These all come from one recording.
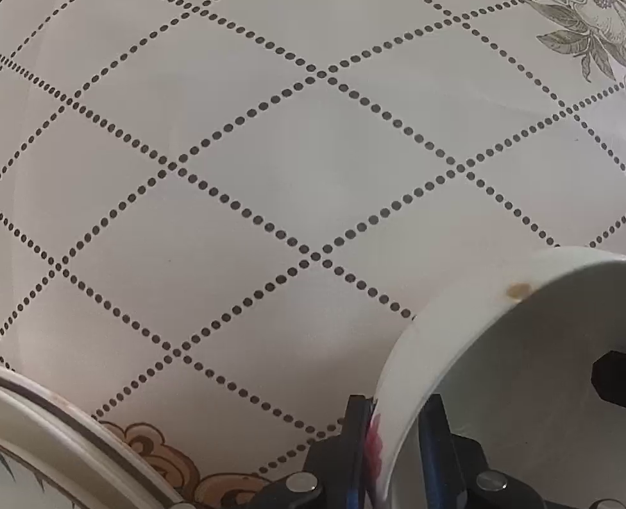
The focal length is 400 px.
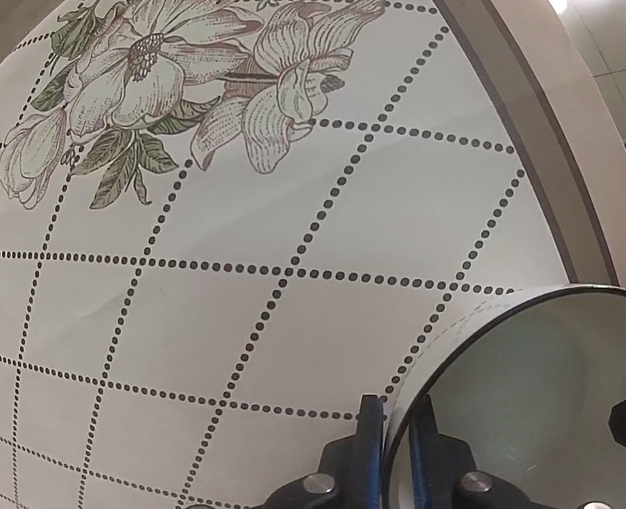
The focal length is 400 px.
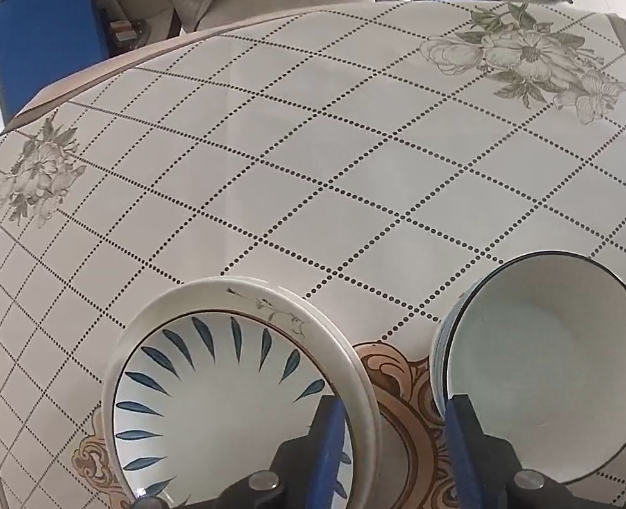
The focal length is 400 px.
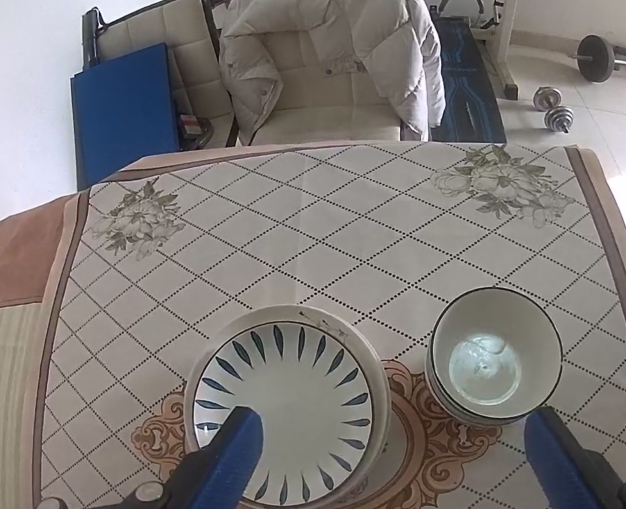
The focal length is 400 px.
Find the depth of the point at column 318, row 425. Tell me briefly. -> Roughly 351mm from the viewpoint.
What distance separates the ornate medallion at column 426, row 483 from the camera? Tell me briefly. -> About 319mm from the camera.
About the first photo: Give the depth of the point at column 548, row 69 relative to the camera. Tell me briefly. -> About 136mm.
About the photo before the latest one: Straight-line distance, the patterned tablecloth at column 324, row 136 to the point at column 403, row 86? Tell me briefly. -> 79mm or so.
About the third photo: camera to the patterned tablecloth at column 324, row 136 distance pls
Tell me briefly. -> 305mm, roughly.
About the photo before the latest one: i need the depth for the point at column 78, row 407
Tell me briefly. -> That's 307mm.
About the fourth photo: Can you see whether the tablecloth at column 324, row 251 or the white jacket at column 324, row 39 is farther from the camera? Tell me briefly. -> Farther: the white jacket
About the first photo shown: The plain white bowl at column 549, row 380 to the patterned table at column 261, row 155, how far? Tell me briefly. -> I get 132mm.
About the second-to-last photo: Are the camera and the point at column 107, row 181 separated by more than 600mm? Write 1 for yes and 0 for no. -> 0
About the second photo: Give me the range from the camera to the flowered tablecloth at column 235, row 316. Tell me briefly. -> 152mm or so.
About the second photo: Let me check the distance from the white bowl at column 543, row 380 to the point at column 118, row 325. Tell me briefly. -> I get 182mm.
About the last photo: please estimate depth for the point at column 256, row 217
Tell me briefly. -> About 524mm from the camera.
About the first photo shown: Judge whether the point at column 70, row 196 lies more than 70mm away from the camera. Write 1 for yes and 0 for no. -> 1
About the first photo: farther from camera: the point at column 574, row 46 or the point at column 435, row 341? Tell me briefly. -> My answer is the point at column 574, row 46.
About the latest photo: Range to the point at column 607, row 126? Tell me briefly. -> It's 1450mm away.
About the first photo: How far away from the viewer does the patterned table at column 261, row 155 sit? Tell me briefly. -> The camera is 137mm from the patterned table at column 261, row 155.
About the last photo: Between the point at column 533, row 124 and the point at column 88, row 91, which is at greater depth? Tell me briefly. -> It would be the point at column 533, row 124.
